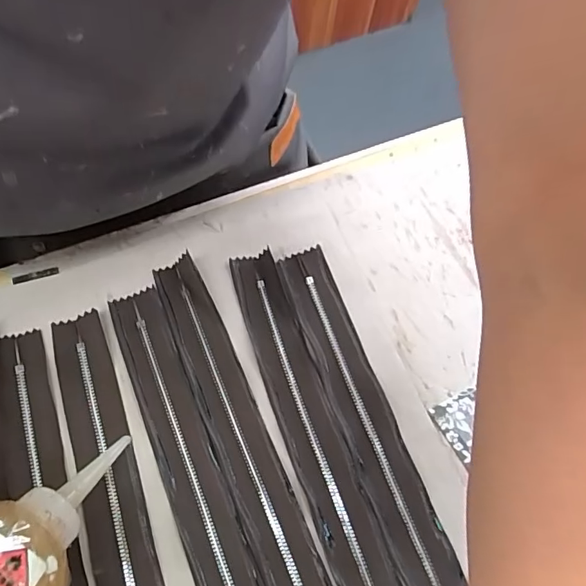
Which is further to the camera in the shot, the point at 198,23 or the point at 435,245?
the point at 435,245

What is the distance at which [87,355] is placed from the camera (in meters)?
0.263

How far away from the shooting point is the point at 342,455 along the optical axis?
0.842 ft

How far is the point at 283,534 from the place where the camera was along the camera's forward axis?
23.0 cm

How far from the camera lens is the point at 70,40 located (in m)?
0.173

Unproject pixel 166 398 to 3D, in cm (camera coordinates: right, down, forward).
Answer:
(-7.5, 6.3, 25.8)

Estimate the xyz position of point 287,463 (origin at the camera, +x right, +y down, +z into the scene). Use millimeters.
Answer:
(-3, 97, 250)

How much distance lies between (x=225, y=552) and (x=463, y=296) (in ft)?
0.719

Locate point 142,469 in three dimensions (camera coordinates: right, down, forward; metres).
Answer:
(-0.083, 0.098, 0.235)

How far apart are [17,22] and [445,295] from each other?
0.268 m

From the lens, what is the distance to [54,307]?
0.278 meters

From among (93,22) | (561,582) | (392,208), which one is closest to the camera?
(561,582)

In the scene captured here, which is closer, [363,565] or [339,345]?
[363,565]

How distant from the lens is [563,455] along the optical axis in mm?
133

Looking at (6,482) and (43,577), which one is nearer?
(43,577)

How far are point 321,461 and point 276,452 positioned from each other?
25 millimetres

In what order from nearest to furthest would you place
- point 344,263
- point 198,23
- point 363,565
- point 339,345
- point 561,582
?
point 561,582
point 198,23
point 363,565
point 339,345
point 344,263

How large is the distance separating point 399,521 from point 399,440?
0.045 meters

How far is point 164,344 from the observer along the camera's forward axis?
0.901 ft

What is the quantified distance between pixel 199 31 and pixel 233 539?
0.231 meters

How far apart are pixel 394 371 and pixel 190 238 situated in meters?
0.158

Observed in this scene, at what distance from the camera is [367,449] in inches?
10.34

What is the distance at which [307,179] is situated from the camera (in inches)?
14.17
